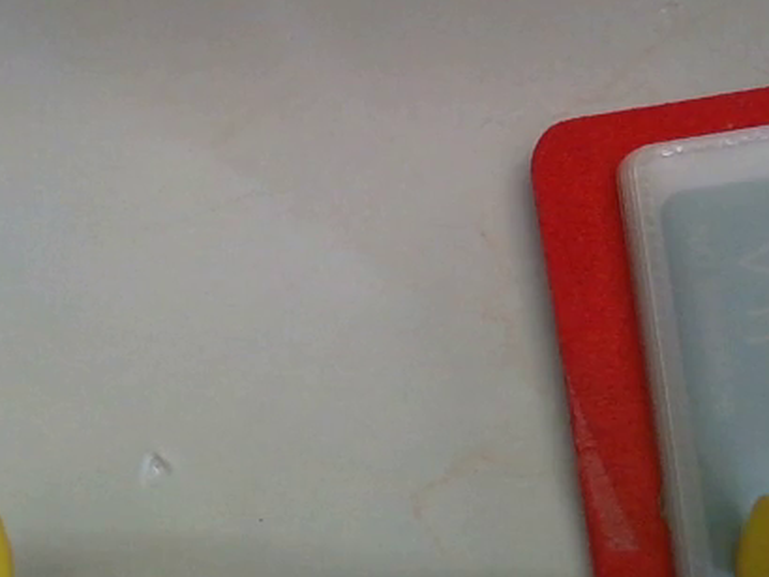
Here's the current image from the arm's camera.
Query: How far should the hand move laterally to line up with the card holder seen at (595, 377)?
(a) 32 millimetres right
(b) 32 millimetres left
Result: (a)
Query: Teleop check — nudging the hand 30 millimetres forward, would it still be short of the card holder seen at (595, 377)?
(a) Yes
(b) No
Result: (b)
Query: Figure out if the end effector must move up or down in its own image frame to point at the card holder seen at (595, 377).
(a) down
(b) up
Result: (b)
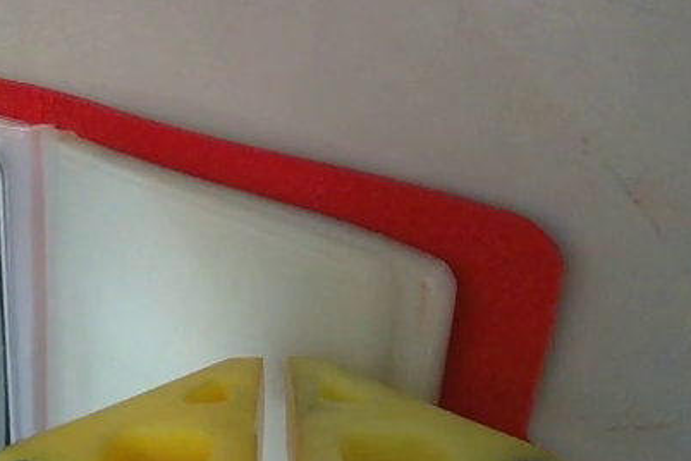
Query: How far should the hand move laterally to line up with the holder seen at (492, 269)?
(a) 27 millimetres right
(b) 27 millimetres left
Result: (a)
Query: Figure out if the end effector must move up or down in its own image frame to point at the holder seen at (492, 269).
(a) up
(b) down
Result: (a)
